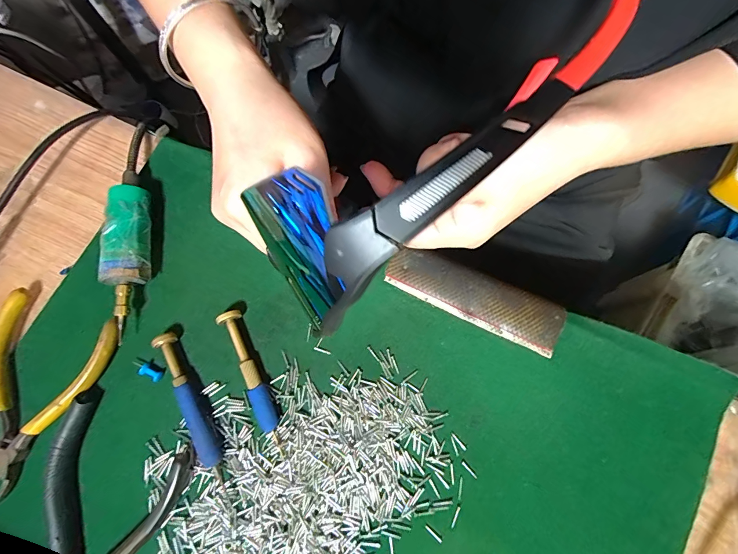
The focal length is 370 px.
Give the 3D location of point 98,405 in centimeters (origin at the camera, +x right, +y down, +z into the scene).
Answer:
(-17.5, 8.3, 24.4)

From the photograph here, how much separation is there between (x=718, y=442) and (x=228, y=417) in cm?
30.4

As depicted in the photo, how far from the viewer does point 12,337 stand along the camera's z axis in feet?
0.82

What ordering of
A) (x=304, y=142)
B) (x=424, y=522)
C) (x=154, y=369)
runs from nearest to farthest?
(x=304, y=142) < (x=424, y=522) < (x=154, y=369)

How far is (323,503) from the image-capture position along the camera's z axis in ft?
0.74

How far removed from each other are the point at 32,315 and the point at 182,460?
0.16 metres

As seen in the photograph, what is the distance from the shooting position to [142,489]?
23.3cm

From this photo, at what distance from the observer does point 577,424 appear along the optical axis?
23.5 centimetres

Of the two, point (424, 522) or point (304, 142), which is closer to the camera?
point (304, 142)

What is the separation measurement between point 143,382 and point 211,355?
0.05 meters

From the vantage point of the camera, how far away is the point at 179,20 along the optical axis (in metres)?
0.19

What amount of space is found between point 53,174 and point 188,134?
932 mm

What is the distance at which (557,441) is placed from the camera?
0.23 metres

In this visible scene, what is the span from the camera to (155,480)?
233mm

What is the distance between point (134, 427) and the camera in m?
0.24

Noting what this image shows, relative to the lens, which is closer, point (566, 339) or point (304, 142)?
point (304, 142)

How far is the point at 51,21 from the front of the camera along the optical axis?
3.398 ft

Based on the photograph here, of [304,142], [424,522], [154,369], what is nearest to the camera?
[304,142]

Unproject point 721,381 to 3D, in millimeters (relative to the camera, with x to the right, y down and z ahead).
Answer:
(213, 63, 226)

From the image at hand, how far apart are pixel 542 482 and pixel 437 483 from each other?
0.06 m

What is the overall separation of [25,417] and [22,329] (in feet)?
0.19

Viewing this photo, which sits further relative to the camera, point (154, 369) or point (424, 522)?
point (154, 369)

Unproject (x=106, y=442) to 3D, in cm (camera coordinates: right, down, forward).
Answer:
(-16.7, 10.5, 24.1)
